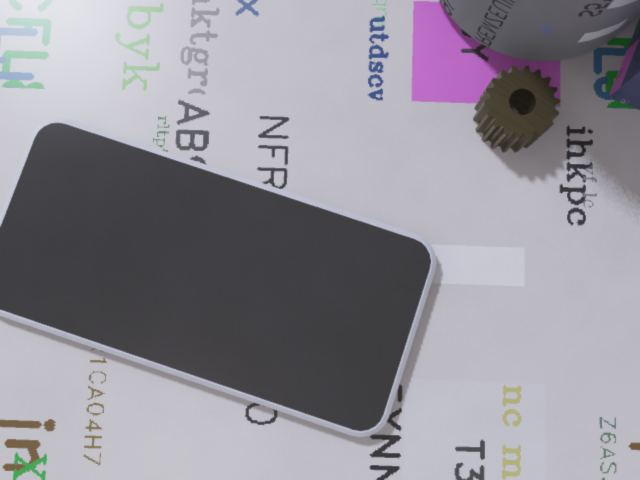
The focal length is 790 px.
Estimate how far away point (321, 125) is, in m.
0.276
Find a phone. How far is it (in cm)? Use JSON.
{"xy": [211, 276], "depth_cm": 26.1}
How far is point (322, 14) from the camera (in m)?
0.280
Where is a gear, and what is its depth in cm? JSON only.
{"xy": [523, 100], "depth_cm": 26.6}
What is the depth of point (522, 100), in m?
0.267
